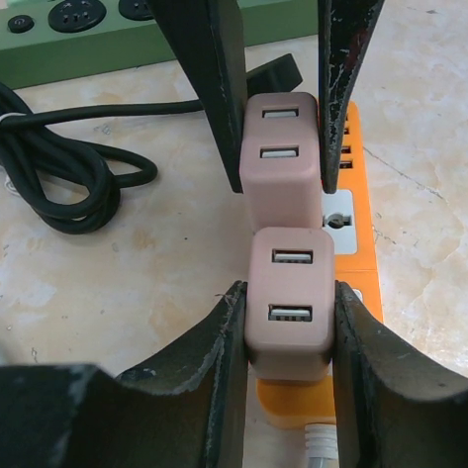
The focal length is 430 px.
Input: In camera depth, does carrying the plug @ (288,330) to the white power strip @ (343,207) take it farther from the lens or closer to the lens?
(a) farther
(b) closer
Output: a
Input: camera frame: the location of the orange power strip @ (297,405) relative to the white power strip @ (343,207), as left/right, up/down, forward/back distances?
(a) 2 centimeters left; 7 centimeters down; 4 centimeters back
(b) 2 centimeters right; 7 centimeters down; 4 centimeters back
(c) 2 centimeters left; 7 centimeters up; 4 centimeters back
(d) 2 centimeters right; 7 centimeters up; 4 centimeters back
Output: a
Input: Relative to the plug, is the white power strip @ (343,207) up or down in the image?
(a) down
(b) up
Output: b
